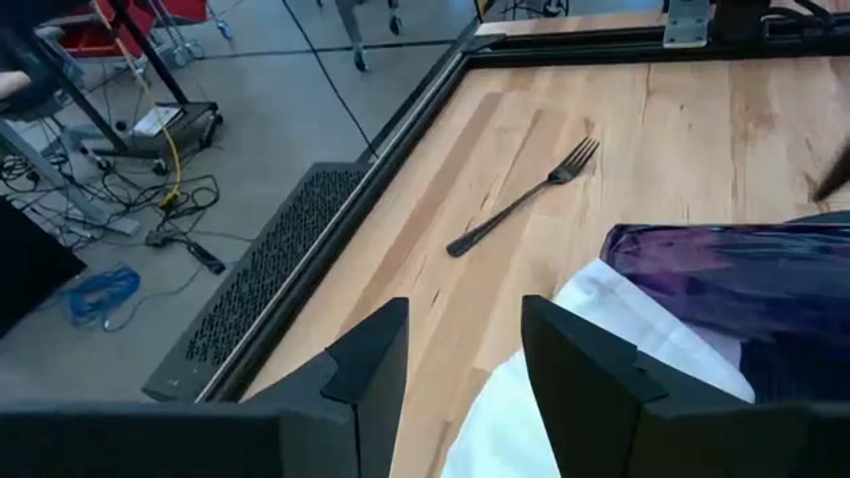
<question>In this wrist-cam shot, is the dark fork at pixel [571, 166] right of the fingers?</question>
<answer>yes</answer>
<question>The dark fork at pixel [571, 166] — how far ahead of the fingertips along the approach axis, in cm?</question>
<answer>Still 38.0 cm.</answer>
